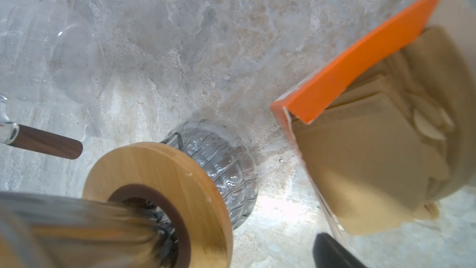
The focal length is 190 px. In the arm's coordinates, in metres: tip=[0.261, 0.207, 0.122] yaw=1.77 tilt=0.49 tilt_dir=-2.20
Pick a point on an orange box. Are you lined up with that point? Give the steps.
Orange box: pixel (442, 9)
Where the gripper would land: (219, 242)
Offset right in the image: about 0.072 m
Offset up in the image: about 0.088 m
Image right, in the arm's axes = (cos(yaw), sin(yaw)) = (cos(1.77), sin(1.77)) = (-0.198, 0.980)
Image up, in the arm's axes = (-sin(yaw), cos(yaw)) = (-0.980, -0.198)
Move = offset right * image right + offset up * image up = 0.072 * (-0.198, 0.980) + 0.088 * (-0.980, -0.198) = (-0.100, 0.053) m
New position = tip + move = (0.261, 0.207) + (-0.100, 0.053) = (0.161, 0.260) m
Distance to move = sqrt((-0.100)^2 + 0.053^2) = 0.113 m
Lined up (within 0.02 m)? 0.113 >= 0.02, so no
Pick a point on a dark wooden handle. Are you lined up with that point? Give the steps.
Dark wooden handle: pixel (38, 140)
Where the gripper would land: (219, 242)
Offset right in the image: about -0.207 m
Offset up in the image: about 0.033 m
Image right, in the arm's axes = (cos(yaw), sin(yaw)) = (cos(1.77), sin(1.77)) = (-0.198, 0.980)
Image up, in the arm's axes = (-sin(yaw), cos(yaw)) = (-0.980, -0.198)
Move = offset right * image right + offset up * image up = -0.207 * (-0.198, 0.980) + 0.033 * (-0.980, -0.198) = (0.009, -0.209) m
New position = tip + move = (0.261, 0.207) + (0.009, -0.209) = (0.270, -0.002) m
Distance to move = sqrt(0.009^2 + (-0.209)^2) = 0.209 m
Lined up (within 0.02 m)? 0.209 >= 0.02, so no
